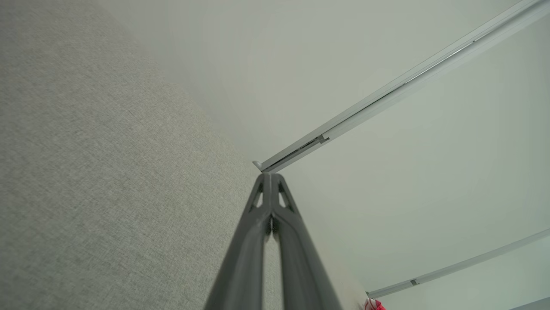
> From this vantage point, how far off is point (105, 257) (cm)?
14.0
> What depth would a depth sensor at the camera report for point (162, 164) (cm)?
22.3
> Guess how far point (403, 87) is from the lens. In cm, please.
65.9
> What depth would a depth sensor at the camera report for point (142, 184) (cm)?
19.1
